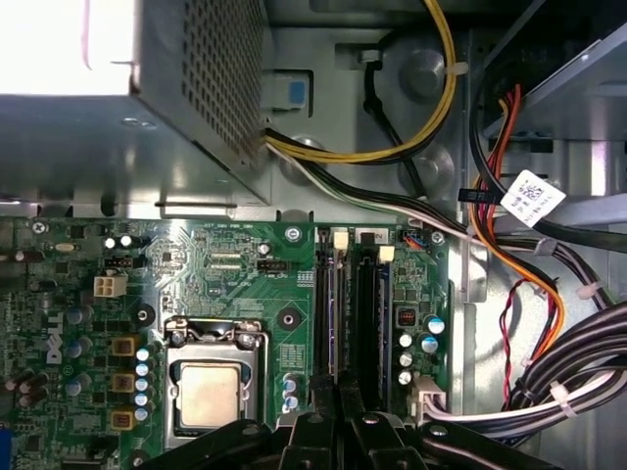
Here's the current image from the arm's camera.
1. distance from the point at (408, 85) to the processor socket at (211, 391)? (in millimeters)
187 mm
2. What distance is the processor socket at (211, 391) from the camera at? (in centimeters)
19.0 cm
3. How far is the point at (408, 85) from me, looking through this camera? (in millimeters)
207 mm
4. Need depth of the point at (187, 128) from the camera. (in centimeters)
8.0 cm
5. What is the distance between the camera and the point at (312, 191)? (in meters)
0.206 m
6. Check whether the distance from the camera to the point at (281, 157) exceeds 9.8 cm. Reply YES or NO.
YES
